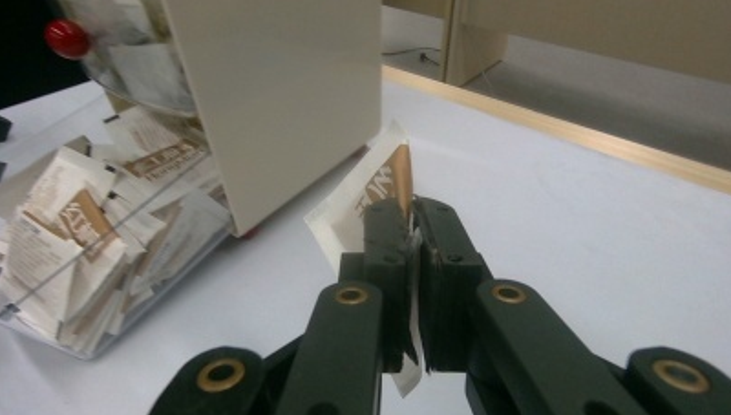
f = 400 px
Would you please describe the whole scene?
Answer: A dark gripper with brass-coloured rivets holds a white and brown paper packet above a white tabletop. To the left, a clear container is filled with similar packets, next to a pale upright panel and a round red knob. Light wooden furniture can be seen in the background.
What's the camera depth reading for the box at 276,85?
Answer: 22.6 centimeters.
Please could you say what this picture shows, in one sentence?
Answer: A dark two-fingered gripper is holding a paper packet over a white table, beside a clear container full of similar packets.
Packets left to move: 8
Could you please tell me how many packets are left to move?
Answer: 8 packets
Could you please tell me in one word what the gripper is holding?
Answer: Sachet
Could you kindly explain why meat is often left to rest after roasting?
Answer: Resting helps the meat keep more of its juices when it is sliced.
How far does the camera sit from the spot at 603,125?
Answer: 158.3 centimeters.
